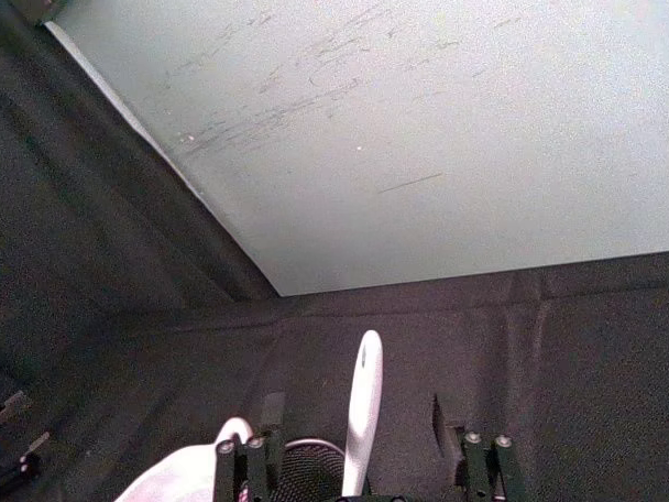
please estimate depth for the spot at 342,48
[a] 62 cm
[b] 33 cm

[a] 62 cm

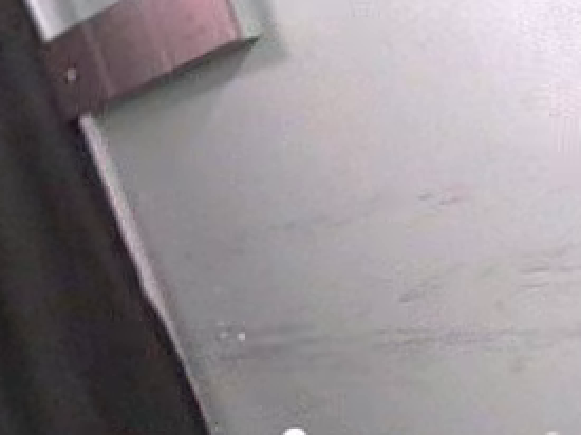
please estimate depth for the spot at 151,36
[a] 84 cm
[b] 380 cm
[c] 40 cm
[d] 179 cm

[a] 84 cm

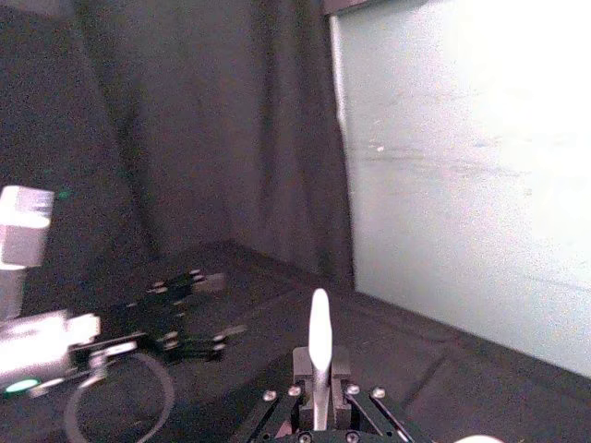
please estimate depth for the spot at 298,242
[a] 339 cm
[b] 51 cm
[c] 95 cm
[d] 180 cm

[c] 95 cm

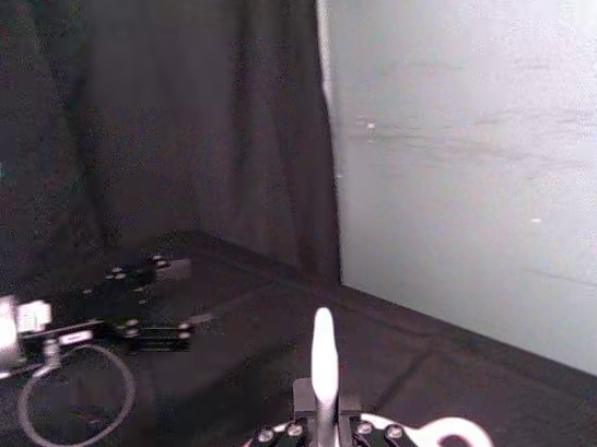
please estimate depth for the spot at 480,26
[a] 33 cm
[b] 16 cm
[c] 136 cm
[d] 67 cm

[d] 67 cm

